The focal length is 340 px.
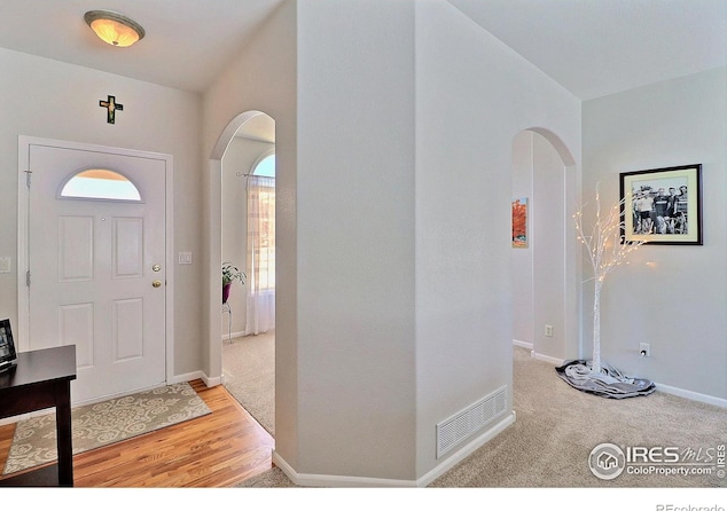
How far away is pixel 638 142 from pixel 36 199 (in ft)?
16.1

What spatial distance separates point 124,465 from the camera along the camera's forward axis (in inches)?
77.4

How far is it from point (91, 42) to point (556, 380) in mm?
4560

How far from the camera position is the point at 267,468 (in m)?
1.94

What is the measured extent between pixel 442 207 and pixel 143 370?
285 centimetres

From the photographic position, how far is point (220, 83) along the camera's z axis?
9.08 feet

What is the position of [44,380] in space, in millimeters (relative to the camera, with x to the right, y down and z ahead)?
(-1435, 564, 1527)

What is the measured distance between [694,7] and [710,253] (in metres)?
1.80

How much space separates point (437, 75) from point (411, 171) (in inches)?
23.3

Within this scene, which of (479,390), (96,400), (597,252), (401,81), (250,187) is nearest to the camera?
(401,81)

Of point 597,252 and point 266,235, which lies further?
point 266,235

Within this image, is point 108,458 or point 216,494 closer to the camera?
point 216,494

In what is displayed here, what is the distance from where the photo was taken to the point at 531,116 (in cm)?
266

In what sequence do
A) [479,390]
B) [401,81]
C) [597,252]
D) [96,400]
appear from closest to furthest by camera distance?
[401,81] → [479,390] → [96,400] → [597,252]

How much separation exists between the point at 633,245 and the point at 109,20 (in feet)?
14.0

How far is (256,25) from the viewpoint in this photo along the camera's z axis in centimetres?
211

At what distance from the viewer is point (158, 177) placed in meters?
2.98

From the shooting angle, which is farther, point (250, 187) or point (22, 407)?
point (250, 187)

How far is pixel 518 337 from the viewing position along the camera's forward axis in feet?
13.7

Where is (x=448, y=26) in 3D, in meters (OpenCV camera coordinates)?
(0.49, -1.30, 1.95)

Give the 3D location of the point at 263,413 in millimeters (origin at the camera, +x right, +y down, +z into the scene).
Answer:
(-760, 1195, 2579)

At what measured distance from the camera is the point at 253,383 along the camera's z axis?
3.12 meters

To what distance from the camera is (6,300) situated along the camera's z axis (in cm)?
242
